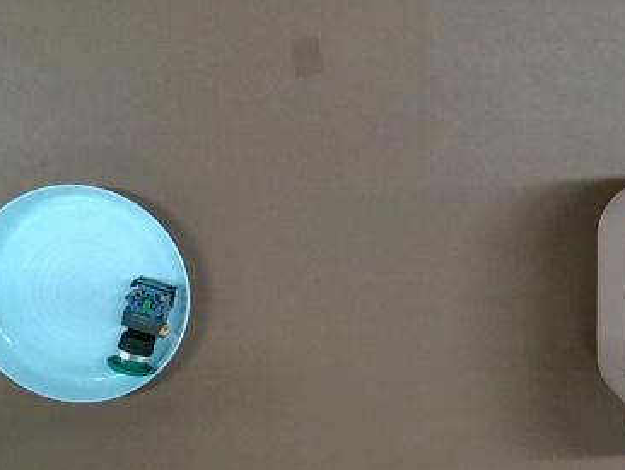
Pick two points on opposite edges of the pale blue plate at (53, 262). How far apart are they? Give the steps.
Actual size ≈ 18.4 cm
Edges: (0, 370), (152, 217)
Apparent size = √((152 − 0)² + (370 − 217)²) = 216 px
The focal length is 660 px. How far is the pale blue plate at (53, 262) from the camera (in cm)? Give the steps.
Depth = focal length × actual size ÷ apparent size = 660 × 18.4 ÷ 216 = 56.2 cm
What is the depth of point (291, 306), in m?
0.579
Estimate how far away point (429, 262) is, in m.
0.579
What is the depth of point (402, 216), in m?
0.572
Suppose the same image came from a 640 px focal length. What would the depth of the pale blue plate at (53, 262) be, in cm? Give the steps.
Depth = focal length × actual size ÷ apparent size = 640 × 18.4 ÷ 216 = 54.5 cm
